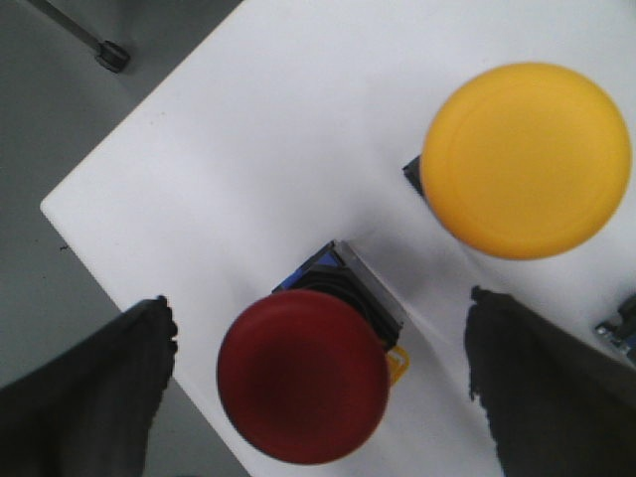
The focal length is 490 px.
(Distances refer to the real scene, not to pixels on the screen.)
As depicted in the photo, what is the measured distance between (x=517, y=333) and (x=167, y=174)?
139 mm

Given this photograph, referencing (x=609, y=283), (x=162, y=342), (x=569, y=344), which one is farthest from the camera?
(x=609, y=283)

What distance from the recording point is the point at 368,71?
6.74 inches

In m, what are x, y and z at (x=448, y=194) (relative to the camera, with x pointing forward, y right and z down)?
(0.096, 0.026, -0.004)

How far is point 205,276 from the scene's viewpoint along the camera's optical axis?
0.616ft

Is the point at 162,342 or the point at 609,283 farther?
the point at 609,283

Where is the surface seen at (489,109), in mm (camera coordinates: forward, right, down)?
(93, 33, -20)

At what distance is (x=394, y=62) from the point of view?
0.556 ft

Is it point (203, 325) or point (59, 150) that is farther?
point (59, 150)

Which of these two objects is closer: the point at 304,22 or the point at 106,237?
the point at 304,22

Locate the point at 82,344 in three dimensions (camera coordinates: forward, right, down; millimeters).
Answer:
(88, -42, 23)

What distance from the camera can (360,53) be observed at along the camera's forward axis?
6.74 inches

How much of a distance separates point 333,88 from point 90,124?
0.981m

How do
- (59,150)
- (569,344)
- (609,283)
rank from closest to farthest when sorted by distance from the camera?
(569,344)
(609,283)
(59,150)

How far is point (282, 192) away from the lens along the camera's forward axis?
180mm

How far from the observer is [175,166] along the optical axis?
0.612 ft

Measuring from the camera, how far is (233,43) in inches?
7.04

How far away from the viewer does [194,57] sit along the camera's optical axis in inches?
7.16

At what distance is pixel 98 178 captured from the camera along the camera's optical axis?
0.632 feet

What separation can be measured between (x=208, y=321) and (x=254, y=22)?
11.3 cm

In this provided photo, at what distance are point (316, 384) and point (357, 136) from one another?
9.6 cm

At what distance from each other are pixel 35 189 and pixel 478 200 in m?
1.153

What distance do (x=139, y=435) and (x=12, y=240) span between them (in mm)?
1164
